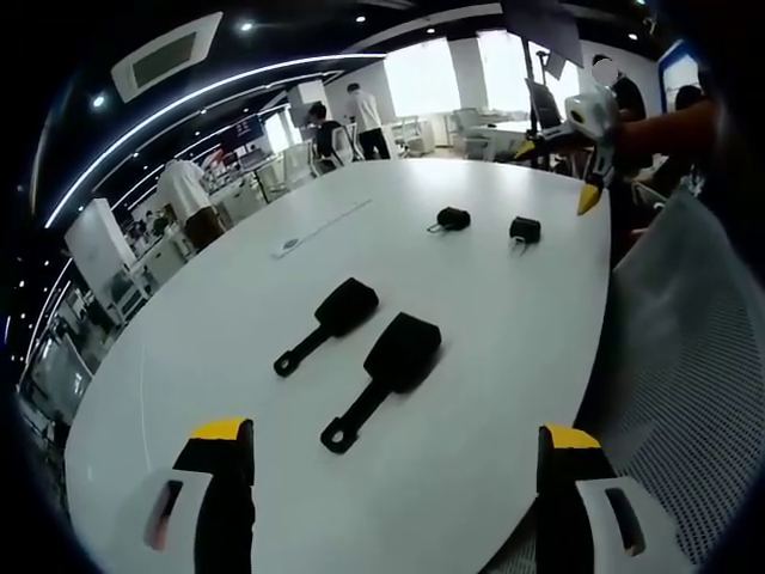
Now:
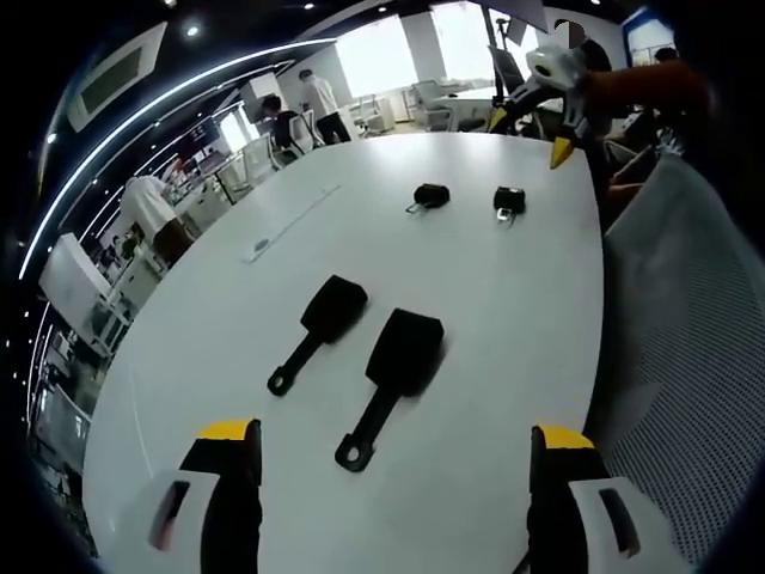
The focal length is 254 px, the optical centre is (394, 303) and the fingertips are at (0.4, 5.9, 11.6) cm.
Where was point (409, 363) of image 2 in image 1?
[404, 362]
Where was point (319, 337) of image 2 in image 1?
[329, 330]
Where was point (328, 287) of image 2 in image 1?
[344, 288]
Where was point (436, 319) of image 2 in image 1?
[435, 326]
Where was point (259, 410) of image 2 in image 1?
[262, 389]
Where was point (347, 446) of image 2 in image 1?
[333, 429]
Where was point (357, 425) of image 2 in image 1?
[347, 411]
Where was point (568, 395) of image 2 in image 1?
[553, 409]
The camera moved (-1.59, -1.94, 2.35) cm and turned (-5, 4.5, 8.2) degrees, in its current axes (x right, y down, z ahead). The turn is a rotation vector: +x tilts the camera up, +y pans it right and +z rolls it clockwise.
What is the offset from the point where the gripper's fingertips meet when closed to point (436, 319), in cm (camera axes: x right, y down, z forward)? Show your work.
Match in image 1: (435, 326)
Lens distortion: small
Corrected for the turn = (435, 326) rotated by (5, -4.5, -8.2) degrees = (416, 299)
Parallax in x = 416 - 436 = -20 px
Pixels from centre = 416 - 394 = 22 px
Depth = (focal length · move right - pixels from centre · move ahead) / parallax = (254 · (-1.59) - 22 · 2.35) / (-20) = (-403.86 - 51.7) / (-20) = -455.56 / (-20) = 22.8 cm
Right of the camera = (x - centre x) · depth / focal length = (436 - 394) · 22.8 / 254 = 3.8 cm
Down from the camera = (y - centre y) · depth / focal length = (319 - 303) · 22.8 / 254 = 1.4 cm
From the fingertips = (right, down, depth) - fingertips = (3.8, 1.4, 22.8) - (0.4, 5.9, 11.6) = (3.4, -4.5, 11.2) cm
Between the fingers? no
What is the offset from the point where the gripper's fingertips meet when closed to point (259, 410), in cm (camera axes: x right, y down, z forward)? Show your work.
Match in image 1: (262, 389)
Lens distortion: too large to triangulate
Depth ≈ 24.9 cm
Right of the camera ≈ -15.8 cm
Down from the camera ≈ 12.6 cm
From the fingertips = (right, down, depth) - fingertips = (-15.8, 12.6, 24.9) - (0.4, 5.9, 11.6) = (-16.2, 6.7, 13.3) cm
Between the fingers? no
